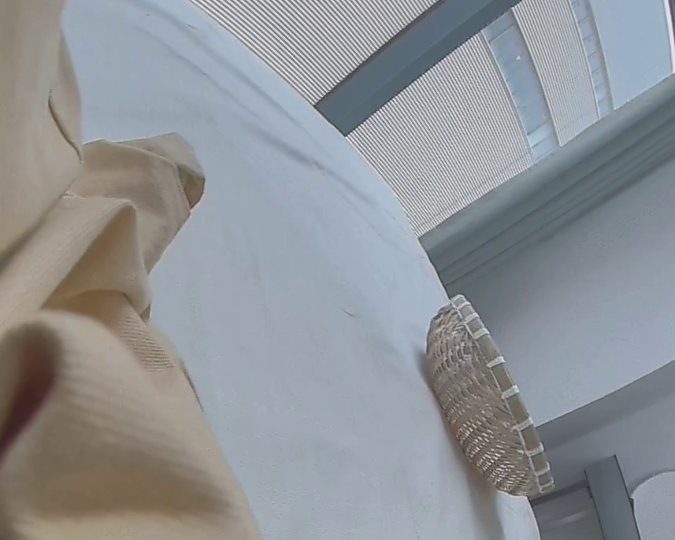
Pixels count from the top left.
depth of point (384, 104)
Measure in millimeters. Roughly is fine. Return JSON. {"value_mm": 1424}
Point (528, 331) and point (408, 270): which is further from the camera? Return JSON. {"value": "point (528, 331)"}
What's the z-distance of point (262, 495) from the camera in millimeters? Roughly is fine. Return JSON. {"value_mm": 170}
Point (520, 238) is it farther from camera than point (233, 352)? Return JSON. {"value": true}
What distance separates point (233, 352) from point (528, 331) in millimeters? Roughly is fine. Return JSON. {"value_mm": 1907}
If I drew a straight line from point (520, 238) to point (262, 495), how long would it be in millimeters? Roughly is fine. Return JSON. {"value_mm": 1971}
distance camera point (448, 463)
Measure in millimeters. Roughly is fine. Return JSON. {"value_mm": 417}
